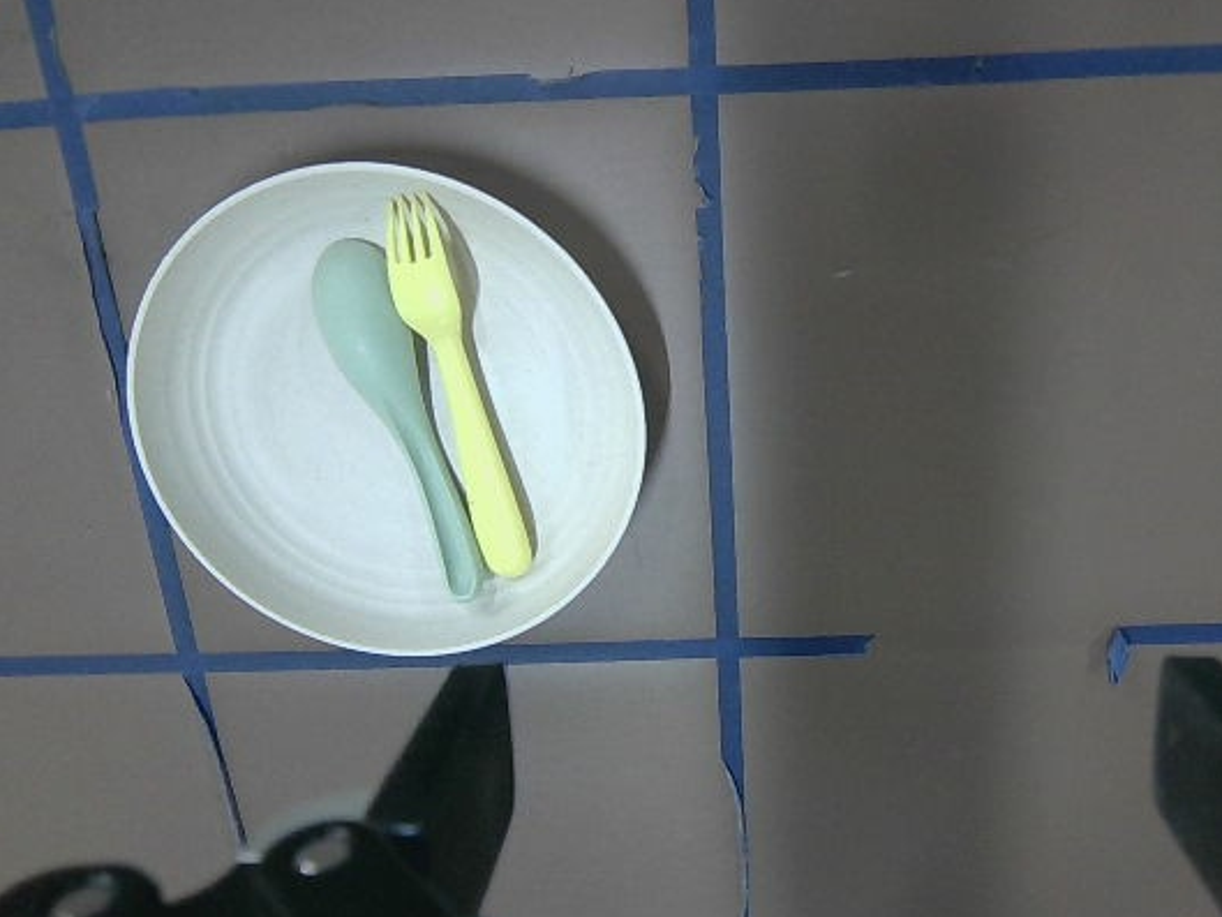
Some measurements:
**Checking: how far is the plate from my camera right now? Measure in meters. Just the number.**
0.443

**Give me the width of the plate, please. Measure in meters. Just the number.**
0.196

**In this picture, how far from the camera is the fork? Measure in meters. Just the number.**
0.402

